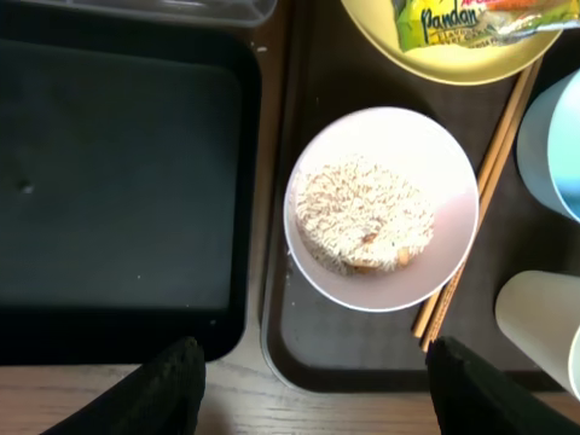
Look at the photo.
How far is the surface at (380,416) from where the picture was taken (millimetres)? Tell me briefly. Somewhere near 293 millimeters.
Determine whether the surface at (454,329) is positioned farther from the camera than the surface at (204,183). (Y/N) Y
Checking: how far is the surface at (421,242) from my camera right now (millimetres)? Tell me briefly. Looks like 276 millimeters.
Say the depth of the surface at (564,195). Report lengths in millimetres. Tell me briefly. Looks like 287 millimeters.
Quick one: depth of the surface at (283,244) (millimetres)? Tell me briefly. 265 millimeters, roughly.
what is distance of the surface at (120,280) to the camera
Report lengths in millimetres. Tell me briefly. 253 millimeters or so.
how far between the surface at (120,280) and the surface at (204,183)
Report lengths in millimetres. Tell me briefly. Roughly 82 millimeters.
